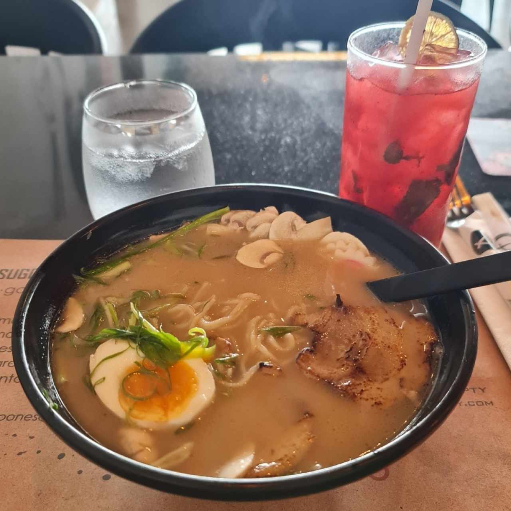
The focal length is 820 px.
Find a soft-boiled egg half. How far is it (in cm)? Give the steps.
Location: (149, 387)
Opposite edges: (90, 369), (208, 403)
Size in pixels = √((208 - 90)² + (403 - 369)²) = 123 px
Actual size ≈ 5.4 cm
Distance from the camera = focal length × actual size / size in pixels = 820 × 5.4 / 123 = 36.0 cm
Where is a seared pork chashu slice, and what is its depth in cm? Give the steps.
Location: (367, 352)
Opposite edges: (295, 322), (430, 366)
Size in pixels = √((430 - 295)² + (366 - 322)²) = 142 px
Actual size ≈ 6.6 cm
Distance from the camera = focal length × actual size / size in pixels = 820 × 6.6 / 142 = 38.1 cm
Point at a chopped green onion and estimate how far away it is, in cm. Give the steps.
Location: (151, 246)
Opposite edges: (80, 278), (228, 208)
Size in pixels = √((228 - 80)² + (278 - 208)²) = 164 px
Actual size ≈ 8.9 cm
Distance from the camera = focal length × actual size / size in pixels = 820 × 8.9 / 164 = 44.5 cm
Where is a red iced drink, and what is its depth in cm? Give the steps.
Location: (407, 127)
Opposite edges: (399, 222), (402, 23)
Size in pixels = √((402 - 399)² + (222 - 23)²) = 199 px
Actual size ≈ 10.5 cm
Distance from the camera = focal length × actual size / size in pixels = 820 × 10.5 / 199 = 43.3 cm
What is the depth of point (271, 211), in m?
0.45
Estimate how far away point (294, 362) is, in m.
0.38
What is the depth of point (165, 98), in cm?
50.1
